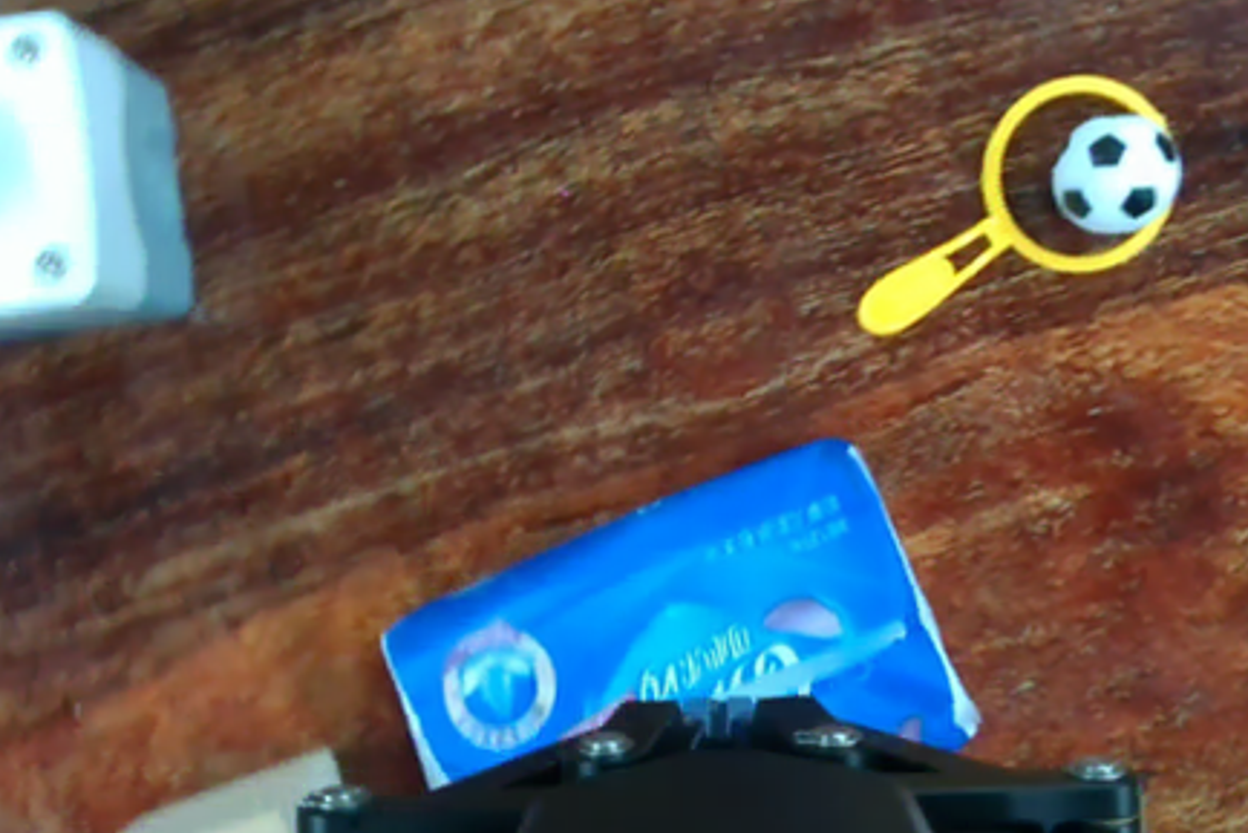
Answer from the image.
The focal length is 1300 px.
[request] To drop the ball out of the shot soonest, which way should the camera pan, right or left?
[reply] Left.
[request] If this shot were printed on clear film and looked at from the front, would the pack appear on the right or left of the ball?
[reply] Left.
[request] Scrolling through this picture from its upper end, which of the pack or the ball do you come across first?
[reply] The ball.
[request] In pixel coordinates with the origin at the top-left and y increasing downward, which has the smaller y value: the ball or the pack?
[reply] The ball.
